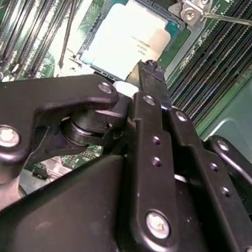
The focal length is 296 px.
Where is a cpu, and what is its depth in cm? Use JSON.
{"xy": [131, 37], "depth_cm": 18.8}
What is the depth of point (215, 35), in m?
0.19
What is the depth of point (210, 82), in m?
0.21
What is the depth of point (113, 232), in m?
0.06
